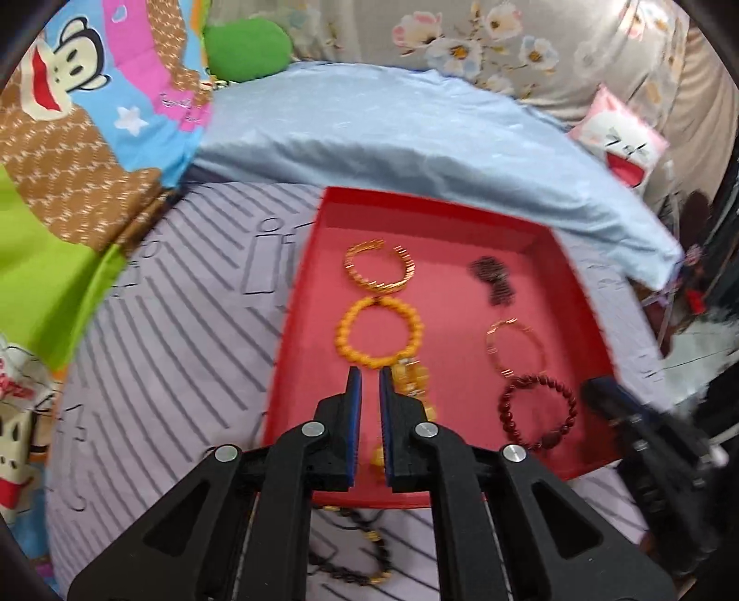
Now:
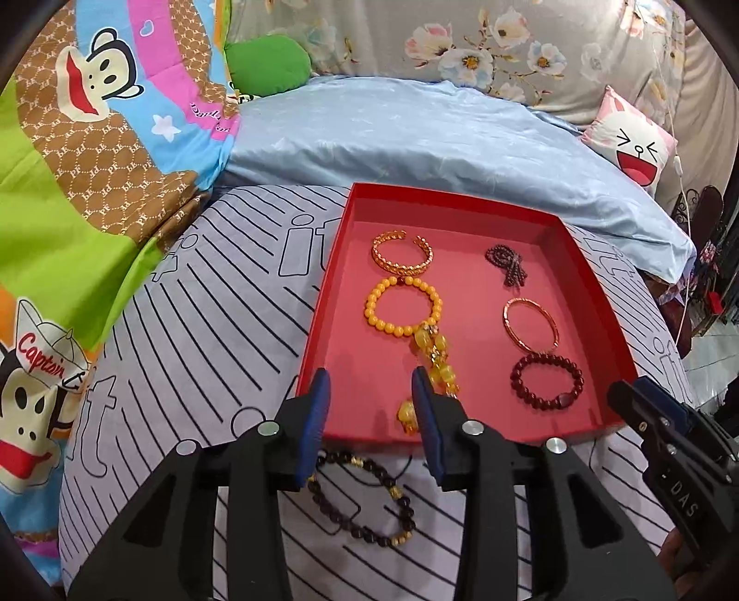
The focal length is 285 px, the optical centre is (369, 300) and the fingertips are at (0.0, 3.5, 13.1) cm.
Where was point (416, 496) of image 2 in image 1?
[393, 538]
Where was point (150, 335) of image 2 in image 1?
[113, 359]
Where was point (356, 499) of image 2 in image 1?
[332, 542]
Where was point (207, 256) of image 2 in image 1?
[168, 267]
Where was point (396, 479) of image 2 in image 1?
[372, 523]
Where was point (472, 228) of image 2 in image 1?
[456, 236]
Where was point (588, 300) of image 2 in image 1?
[576, 318]
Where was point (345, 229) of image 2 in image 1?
[317, 240]
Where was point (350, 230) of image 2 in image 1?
[322, 240]
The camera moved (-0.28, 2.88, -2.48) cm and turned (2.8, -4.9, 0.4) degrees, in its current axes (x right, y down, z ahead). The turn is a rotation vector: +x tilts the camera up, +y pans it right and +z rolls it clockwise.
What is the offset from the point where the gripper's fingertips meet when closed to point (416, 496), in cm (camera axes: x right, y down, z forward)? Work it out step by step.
Match in image 1: (393, 538)
Lens distortion: too large to triangulate
Depth by eye ≈ 14.3 cm
Right of the camera ≈ 2.9 cm
Down from the camera ≈ 12.1 cm
Offset = (right, down, depth) - fingertips = (2.9, 12.1, 14.3) - (0.0, 3.5, 13.1) = (2.9, 8.6, 1.2) cm
Between the fingers? no
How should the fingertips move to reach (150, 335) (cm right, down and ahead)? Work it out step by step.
Match in image 1: (113, 359)
Lens distortion: too large to triangulate
Depth by eye ≈ 20.2 cm
Right of the camera ≈ -20.1 cm
Down from the camera ≈ 3.2 cm
Offset = (right, down, depth) - fingertips = (-20.1, 3.2, 20.2) - (0.0, 3.5, 13.1) = (-20.1, -0.3, 7.1) cm
Between the fingers? no
